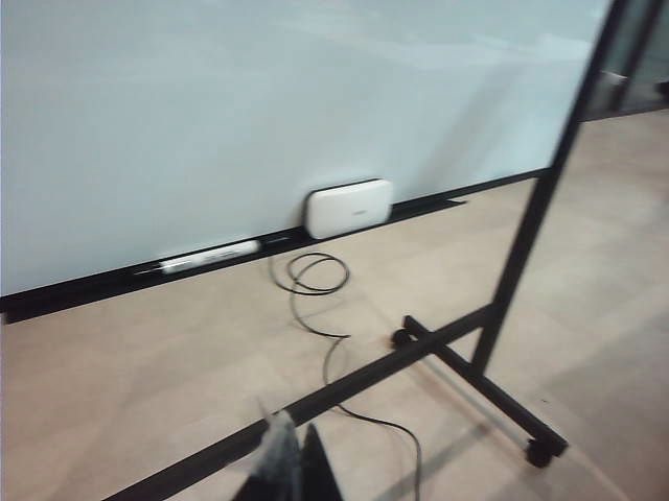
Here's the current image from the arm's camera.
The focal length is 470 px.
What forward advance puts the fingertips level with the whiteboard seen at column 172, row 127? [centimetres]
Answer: 37.6 centimetres
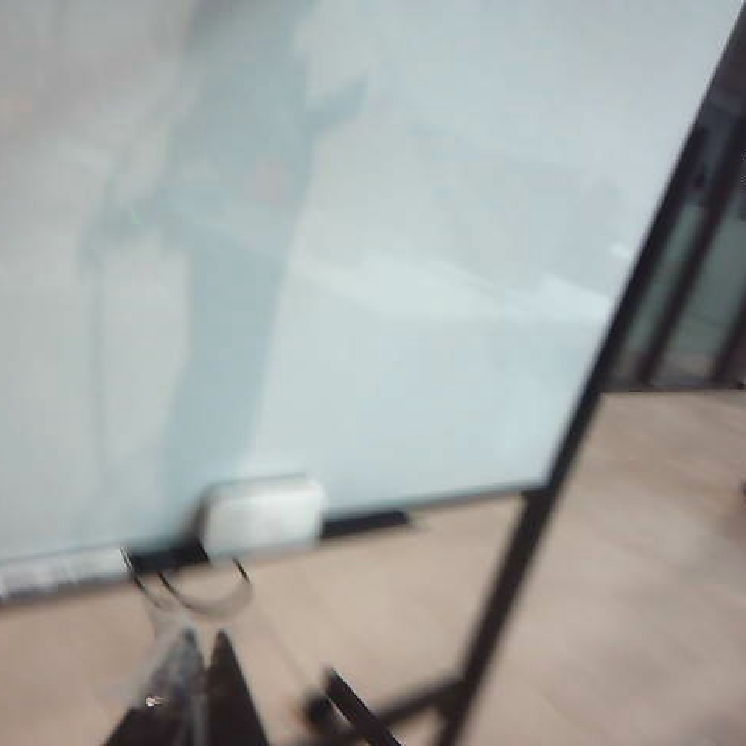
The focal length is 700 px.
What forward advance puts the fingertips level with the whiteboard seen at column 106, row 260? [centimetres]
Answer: 39.1 centimetres
